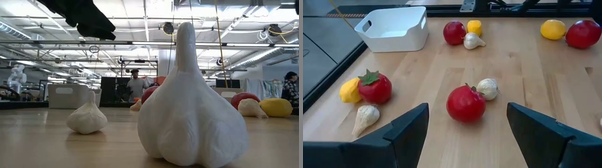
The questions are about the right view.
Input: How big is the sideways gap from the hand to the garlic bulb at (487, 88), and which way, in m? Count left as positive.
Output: -0.054
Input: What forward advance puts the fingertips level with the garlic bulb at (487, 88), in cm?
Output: 17.8
